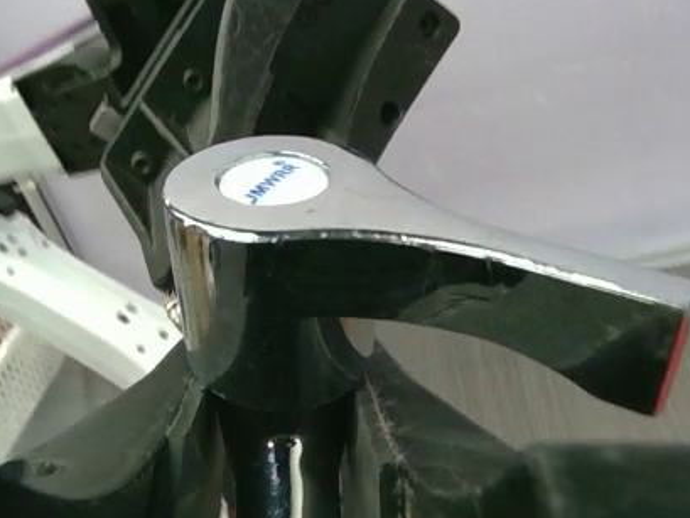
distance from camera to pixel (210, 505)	11.0 cm
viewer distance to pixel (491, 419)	58.1 cm
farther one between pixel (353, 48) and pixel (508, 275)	pixel (353, 48)
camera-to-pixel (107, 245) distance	78.8 cm
